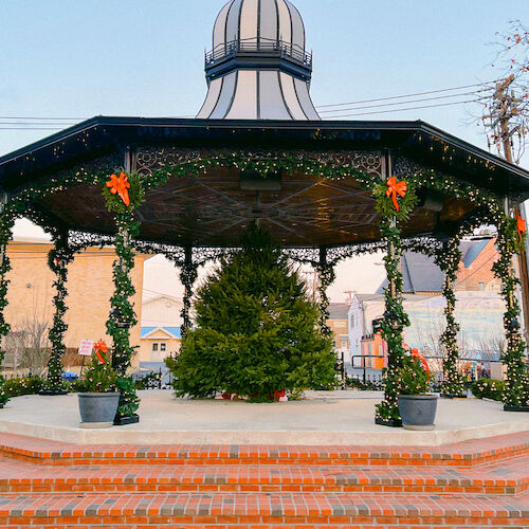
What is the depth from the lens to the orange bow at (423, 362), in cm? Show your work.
Edge pixels: (410, 349), (430, 373)
Physical size parallel to the image plane ≈ 46.9 cm
Size in pixels = sqrt((430 - 410)^2 + (373 - 349)^2) = 31 px
Focal length ≈ 470 px
Depth = focal length * physical size / size in pixels = 470 * 46.9 / 31 = 711.1 cm
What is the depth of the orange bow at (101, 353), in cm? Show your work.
Edge pixels: (97, 340), (105, 362)
Physical size parallel to the image plane ≈ 36.2 cm
Size in pixels = sqrt((105 - 97)^2 + (362 - 340)^2) = 23 px
Depth = focal length * physical size / size in pixels = 470 * 36.2 / 23 = 739.7 cm
